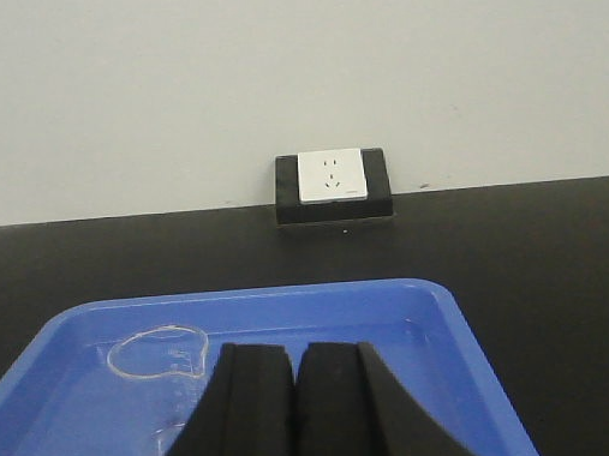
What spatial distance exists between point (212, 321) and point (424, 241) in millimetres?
276

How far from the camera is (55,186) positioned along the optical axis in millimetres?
826

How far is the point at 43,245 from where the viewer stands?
748mm

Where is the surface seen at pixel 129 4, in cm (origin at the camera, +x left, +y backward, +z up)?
(22.0, -74.8, 28.2)

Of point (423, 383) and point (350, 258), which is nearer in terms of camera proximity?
point (423, 383)

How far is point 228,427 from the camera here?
86 mm

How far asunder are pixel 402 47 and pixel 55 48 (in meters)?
0.446

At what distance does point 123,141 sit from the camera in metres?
0.807

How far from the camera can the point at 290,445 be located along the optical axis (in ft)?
0.272

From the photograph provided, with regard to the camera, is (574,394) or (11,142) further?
(11,142)

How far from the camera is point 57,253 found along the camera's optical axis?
0.718 meters

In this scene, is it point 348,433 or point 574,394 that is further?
point 574,394

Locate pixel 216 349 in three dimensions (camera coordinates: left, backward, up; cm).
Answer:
(7.1, -48.3, -9.9)

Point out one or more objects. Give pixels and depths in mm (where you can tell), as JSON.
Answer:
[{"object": "blue tray", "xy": [272, 297], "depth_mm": 500}, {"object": "wall socket", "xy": [333, 175], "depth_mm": 771}, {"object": "beaker", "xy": [159, 357]}]

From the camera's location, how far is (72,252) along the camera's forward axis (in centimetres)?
71.8

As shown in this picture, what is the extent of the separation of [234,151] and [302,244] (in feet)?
0.660

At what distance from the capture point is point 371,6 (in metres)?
0.754

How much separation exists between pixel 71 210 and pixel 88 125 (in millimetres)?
126
